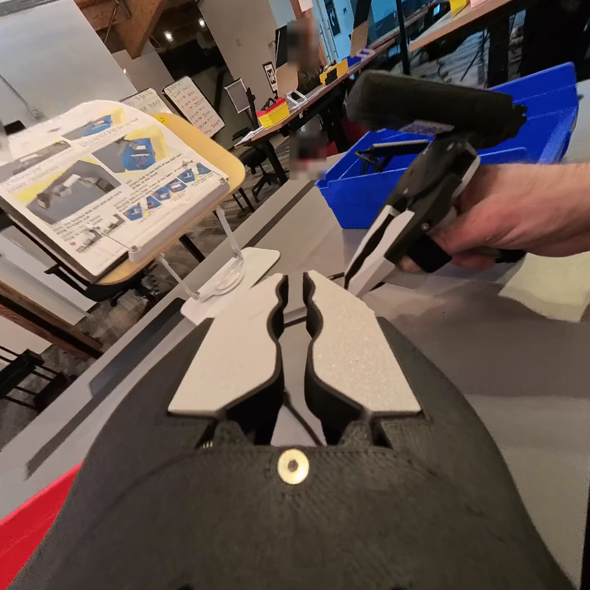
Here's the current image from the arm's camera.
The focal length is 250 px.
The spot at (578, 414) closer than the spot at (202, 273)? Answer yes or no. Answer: yes
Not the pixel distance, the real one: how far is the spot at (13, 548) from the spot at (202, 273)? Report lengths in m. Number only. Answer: 0.527
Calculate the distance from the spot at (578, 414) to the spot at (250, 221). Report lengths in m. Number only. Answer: 0.763
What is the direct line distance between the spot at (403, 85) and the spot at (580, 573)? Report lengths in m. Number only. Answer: 0.303
